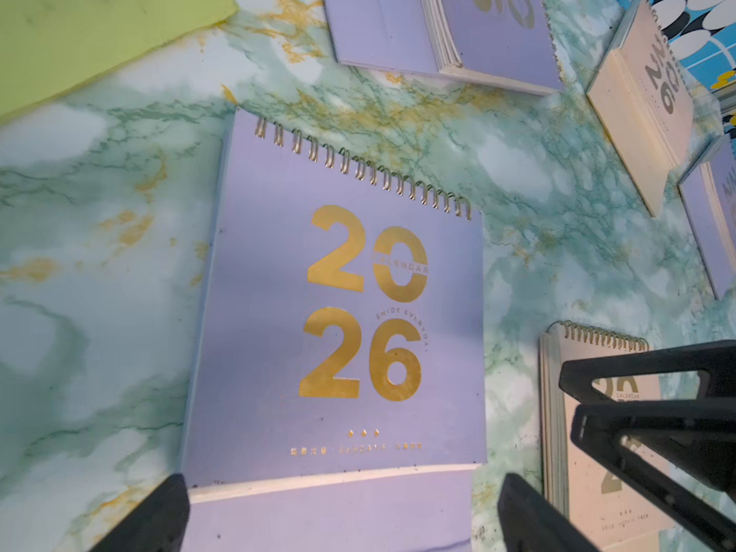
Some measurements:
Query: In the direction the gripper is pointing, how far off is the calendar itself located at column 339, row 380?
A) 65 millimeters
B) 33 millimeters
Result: A) 65 millimeters
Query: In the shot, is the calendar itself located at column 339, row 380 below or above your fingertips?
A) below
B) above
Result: B) above
